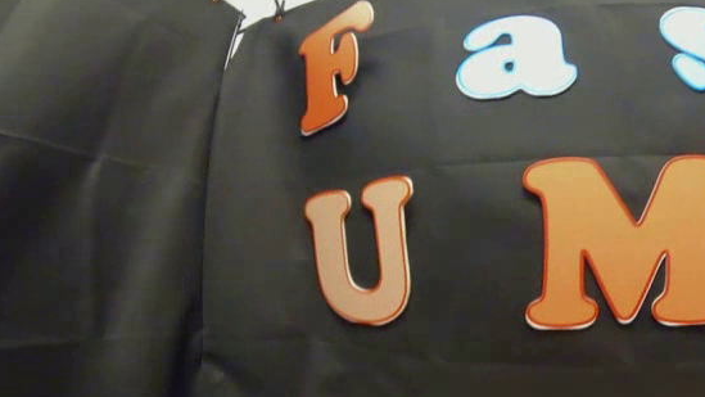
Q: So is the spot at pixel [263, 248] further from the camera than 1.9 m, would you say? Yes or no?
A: No.
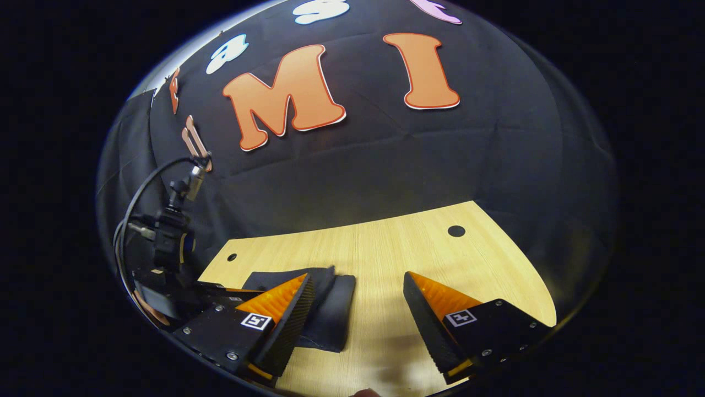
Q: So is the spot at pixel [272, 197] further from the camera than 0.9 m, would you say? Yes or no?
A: No.
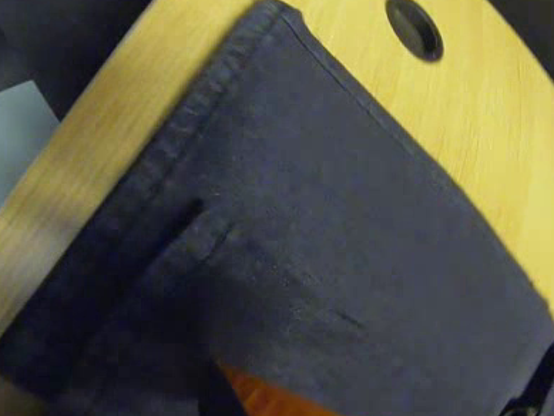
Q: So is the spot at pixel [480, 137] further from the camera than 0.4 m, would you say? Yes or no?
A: No.
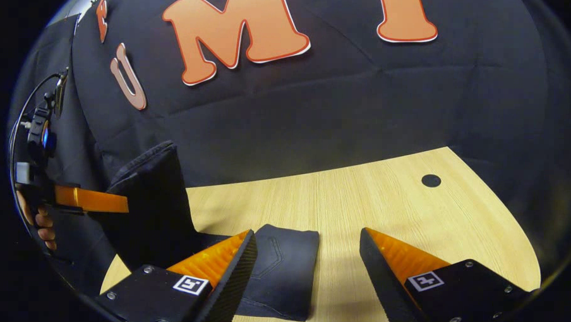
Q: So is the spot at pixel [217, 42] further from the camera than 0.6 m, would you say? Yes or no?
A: No.
